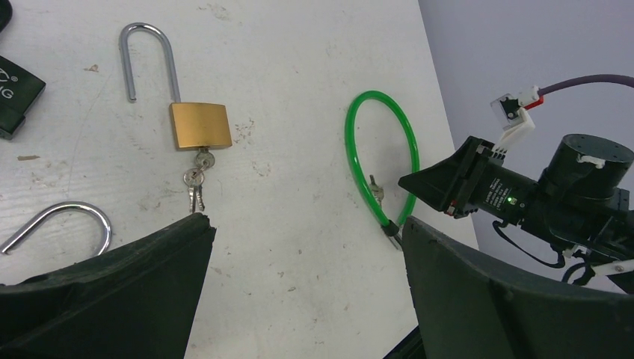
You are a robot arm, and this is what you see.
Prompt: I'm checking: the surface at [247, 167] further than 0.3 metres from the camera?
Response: Yes

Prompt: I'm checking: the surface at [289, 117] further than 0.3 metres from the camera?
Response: Yes

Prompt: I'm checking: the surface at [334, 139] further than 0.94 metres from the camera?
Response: No

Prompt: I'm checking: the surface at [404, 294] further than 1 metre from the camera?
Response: No

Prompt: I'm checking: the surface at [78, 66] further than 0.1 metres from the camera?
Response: Yes

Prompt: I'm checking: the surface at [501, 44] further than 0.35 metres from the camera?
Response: Yes

